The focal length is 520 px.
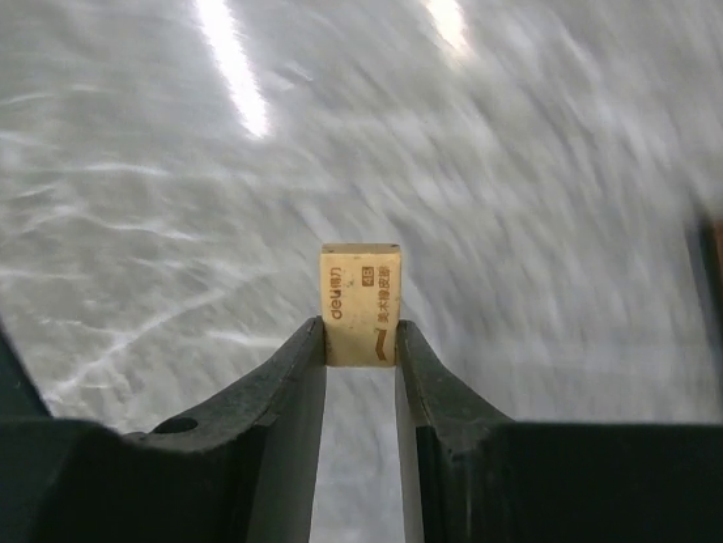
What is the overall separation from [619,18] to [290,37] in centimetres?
13.7

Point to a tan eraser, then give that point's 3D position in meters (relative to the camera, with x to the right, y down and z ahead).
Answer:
(362, 292), at (0.000, 0.005, 0.136)

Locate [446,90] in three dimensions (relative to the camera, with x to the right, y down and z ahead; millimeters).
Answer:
(37, -78, 219)

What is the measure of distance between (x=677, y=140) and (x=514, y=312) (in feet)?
0.333

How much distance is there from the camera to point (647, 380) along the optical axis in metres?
0.239

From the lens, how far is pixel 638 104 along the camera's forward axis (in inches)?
8.31

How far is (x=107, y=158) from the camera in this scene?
0.802 ft

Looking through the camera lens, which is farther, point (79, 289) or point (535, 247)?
point (79, 289)

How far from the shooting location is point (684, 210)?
0.219 meters

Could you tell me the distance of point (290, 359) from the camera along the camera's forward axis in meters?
0.109

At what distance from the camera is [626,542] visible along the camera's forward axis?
0.095 ft

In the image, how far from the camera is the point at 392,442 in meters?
0.262

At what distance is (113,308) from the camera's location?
0.263 m

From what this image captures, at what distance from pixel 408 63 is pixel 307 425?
16.5 centimetres

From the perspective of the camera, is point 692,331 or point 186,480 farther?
point 692,331

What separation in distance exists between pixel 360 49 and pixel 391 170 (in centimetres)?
5.3

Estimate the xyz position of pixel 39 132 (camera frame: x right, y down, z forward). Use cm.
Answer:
(-15.2, -6.6, 24.5)

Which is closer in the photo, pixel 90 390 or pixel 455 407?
pixel 455 407
